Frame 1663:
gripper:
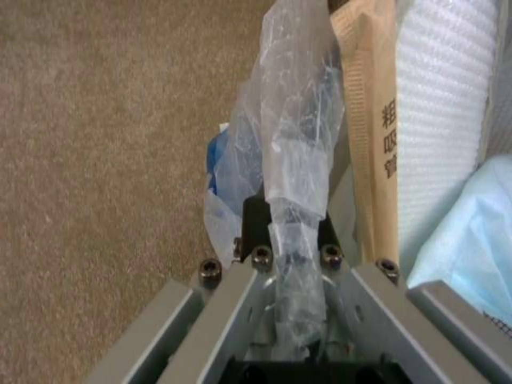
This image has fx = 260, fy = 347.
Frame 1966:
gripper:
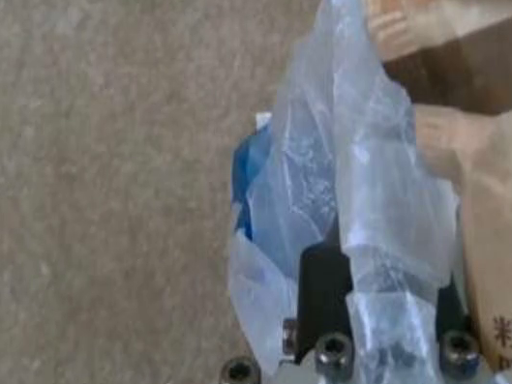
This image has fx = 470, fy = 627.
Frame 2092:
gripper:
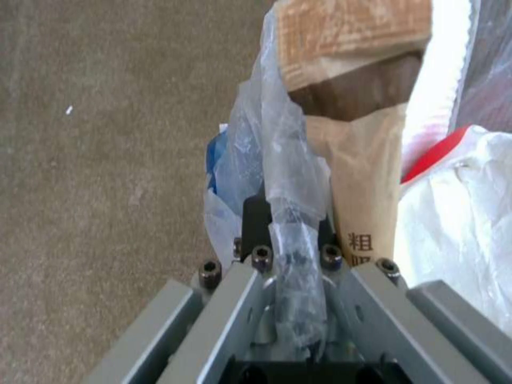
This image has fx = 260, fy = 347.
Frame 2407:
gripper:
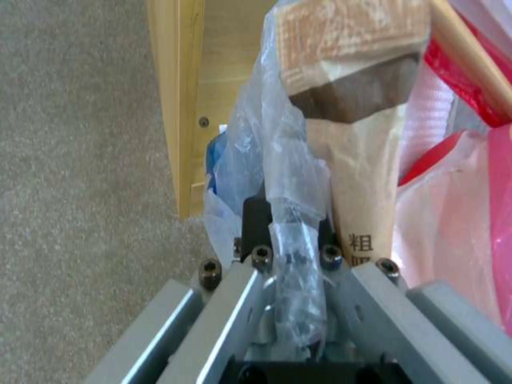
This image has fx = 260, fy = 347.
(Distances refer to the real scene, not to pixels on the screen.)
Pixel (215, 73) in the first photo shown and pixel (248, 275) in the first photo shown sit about 40.6 centimeters from each other.
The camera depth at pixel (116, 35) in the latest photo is 52.0 centimeters.
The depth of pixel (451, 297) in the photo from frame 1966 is 10.8 centimeters.
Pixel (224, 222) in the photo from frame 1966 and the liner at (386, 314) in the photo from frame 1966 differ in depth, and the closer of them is the liner at (386, 314) in the photo from frame 1966.
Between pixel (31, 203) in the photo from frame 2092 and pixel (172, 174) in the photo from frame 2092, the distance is 19.2 centimeters.
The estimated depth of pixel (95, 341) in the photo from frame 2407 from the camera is 36.9 centimeters.
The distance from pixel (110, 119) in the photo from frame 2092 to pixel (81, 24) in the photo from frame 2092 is 16.6 centimeters.
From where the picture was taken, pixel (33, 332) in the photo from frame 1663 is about 29.2 centimeters away.
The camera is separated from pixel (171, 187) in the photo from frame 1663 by 37.6 centimeters.
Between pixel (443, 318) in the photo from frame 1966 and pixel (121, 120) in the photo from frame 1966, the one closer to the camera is pixel (443, 318) in the photo from frame 1966.
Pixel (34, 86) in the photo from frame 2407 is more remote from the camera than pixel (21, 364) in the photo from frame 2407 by 10.5 centimeters.
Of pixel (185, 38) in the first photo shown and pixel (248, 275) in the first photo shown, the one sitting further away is pixel (185, 38) in the first photo shown.
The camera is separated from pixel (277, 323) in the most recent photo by 9.6 centimeters.
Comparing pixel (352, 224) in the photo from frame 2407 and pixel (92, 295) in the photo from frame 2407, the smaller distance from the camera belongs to pixel (352, 224) in the photo from frame 2407.
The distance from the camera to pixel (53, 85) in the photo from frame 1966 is 40.9 centimeters.
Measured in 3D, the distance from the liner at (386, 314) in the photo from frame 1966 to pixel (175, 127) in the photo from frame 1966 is 33.0 centimeters.
